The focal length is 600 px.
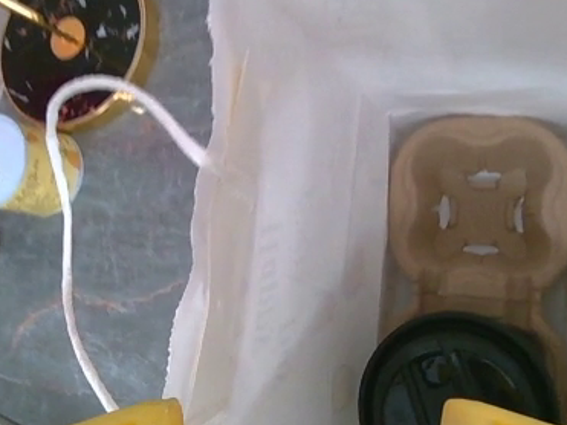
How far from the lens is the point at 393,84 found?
0.30 m

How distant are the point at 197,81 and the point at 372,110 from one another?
19.7 cm

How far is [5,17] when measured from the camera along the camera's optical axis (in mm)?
634

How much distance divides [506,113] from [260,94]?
193mm

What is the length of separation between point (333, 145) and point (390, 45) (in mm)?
61

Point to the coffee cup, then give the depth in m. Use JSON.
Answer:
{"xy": [407, 396], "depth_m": 0.273}

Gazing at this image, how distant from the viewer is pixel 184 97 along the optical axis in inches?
19.07

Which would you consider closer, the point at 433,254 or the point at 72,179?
the point at 433,254

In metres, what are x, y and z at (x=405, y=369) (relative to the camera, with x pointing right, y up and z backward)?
(0.056, -0.072, -0.272)

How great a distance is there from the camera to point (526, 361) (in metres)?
0.26

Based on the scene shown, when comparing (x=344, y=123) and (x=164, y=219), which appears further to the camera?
(x=164, y=219)

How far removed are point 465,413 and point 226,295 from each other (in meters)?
0.12

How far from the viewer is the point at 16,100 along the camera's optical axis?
0.53m

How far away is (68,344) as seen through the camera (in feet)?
1.65

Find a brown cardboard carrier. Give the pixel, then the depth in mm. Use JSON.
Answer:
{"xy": [482, 202], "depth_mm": 383}

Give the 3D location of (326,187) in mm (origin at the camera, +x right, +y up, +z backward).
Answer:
(20, 12, -279)

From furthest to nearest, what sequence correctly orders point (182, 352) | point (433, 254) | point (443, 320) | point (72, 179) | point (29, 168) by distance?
point (72, 179) → point (29, 168) → point (433, 254) → point (443, 320) → point (182, 352)

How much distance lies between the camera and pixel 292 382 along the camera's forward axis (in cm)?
26.4

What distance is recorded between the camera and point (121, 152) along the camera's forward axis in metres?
0.50
